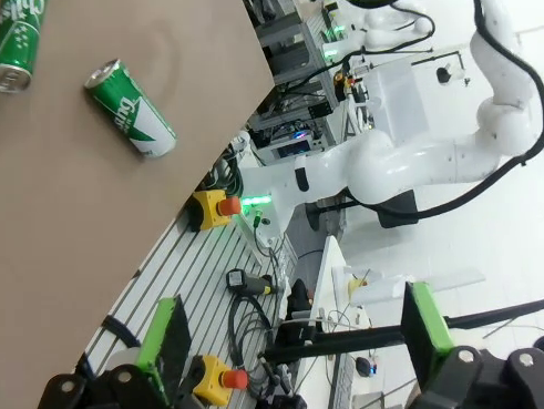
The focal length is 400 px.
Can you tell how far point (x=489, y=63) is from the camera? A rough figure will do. The distance between the lens and point (x=489, y=63) is 68 centimeters.
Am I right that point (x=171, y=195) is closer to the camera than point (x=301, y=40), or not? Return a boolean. true
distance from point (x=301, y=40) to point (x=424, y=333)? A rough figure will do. Going straight from point (x=301, y=40) to point (x=424, y=333) covers 313 centimeters.
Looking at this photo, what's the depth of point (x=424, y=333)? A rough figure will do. Seen from the camera, point (x=424, y=333) lies at a depth of 11 centimeters.
